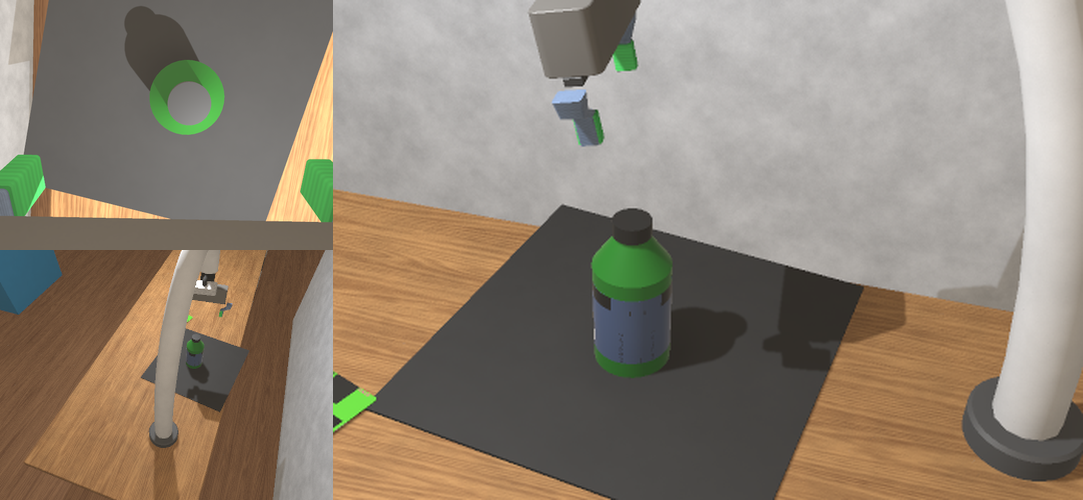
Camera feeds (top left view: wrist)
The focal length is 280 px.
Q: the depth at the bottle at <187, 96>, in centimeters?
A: Looks like 19.4 cm.
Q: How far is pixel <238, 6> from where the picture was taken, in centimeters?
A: It's roughly 30.6 cm from the lens.
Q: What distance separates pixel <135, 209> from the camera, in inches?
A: 13.9 in from the camera.
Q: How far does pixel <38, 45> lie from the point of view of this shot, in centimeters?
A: I'd estimate 98.9 cm.
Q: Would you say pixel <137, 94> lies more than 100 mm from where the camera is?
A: yes
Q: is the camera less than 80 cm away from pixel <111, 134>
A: yes
